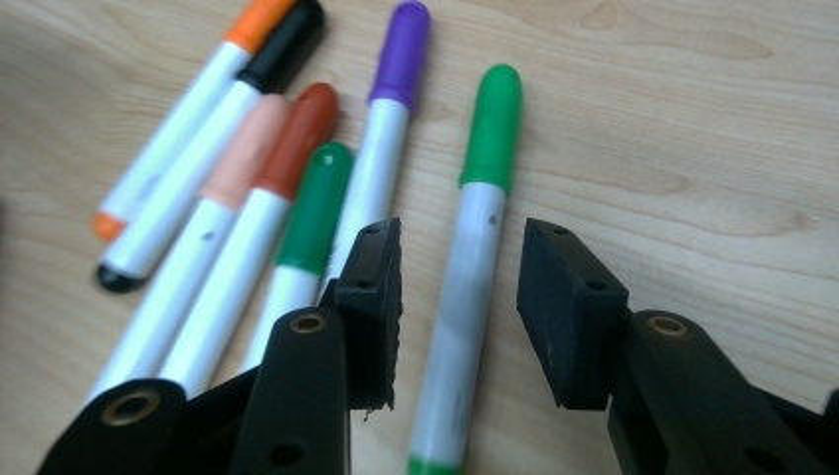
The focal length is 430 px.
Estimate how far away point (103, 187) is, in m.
0.178
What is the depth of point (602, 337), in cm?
7.4
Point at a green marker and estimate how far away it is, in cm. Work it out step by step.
Position in the image: (473, 246)
Edges: (445, 267), (492, 275)
Size in pixels = sqrt((492 - 445)^2 + (275 - 267)^2) = 48 px
Actual size: about 1.5 cm
Depth = focal length * actual size / size in pixels = 430 * 1.5 / 48 = 13.4 cm
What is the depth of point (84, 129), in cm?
19.0
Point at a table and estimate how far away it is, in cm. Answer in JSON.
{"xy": [693, 127], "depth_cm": 14.5}
